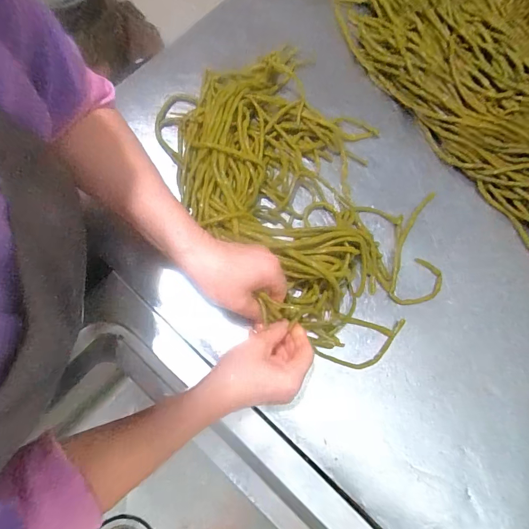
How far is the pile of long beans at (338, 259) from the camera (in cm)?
47.3
